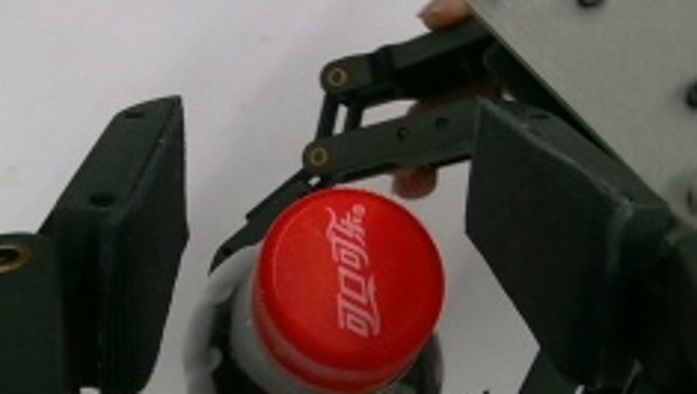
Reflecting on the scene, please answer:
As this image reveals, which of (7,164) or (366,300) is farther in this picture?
(7,164)

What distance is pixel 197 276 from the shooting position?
0.298 metres

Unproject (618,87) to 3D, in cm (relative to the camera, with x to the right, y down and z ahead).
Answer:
(4.4, -1.9, 11.0)

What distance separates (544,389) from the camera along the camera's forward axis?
0.515 ft

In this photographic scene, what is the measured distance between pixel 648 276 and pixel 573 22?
52 millimetres

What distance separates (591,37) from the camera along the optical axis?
112 millimetres

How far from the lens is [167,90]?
33.4 cm

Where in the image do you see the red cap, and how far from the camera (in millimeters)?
(348, 288), 97 millimeters

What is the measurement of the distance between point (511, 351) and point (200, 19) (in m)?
0.239

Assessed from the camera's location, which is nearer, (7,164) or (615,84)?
(615,84)

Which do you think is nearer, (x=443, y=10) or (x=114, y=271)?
(x=114, y=271)

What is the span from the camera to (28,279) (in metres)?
0.066

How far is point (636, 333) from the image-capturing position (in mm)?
81

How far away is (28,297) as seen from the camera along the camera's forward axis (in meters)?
0.064

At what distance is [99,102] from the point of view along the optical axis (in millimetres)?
321

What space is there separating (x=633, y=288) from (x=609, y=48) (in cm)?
4.8

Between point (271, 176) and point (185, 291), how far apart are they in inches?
2.85

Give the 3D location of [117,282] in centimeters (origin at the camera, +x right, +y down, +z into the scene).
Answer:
(-2.8, 1.0, 7.5)
